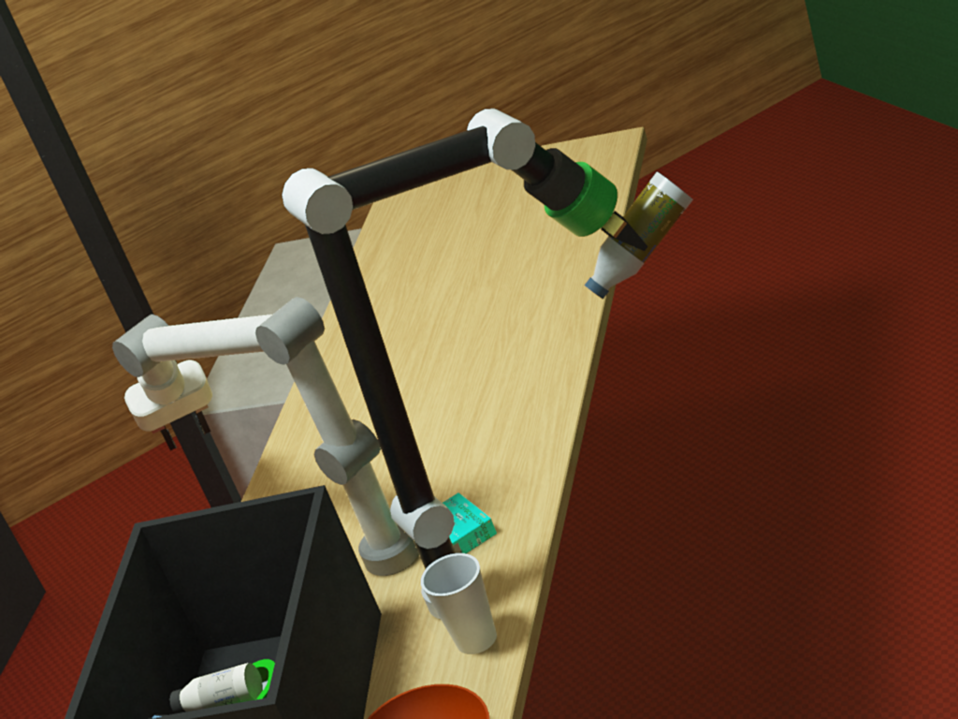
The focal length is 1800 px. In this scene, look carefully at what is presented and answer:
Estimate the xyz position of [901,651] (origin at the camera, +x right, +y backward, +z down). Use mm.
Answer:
(767, -3272, 529)

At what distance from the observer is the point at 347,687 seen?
216.8 centimetres

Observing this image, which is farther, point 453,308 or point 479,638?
point 453,308

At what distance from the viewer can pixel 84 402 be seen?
451.0cm

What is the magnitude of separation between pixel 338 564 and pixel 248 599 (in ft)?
0.59

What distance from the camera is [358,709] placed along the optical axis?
2192 mm

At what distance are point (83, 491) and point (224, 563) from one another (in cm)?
236.3

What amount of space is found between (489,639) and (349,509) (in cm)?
41.4

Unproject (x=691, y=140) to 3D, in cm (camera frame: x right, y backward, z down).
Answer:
(60.1, -508.8, -61.7)

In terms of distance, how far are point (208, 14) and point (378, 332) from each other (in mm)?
2380

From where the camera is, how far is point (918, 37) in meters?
4.70

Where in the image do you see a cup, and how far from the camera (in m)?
[460, 601], 2.181 m

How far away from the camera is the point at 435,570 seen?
2.23 m

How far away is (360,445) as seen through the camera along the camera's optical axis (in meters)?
2.33

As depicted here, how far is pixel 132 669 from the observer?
2182mm

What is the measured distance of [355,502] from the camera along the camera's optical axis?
7.785 feet

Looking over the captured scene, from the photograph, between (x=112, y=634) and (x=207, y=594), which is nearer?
(x=112, y=634)
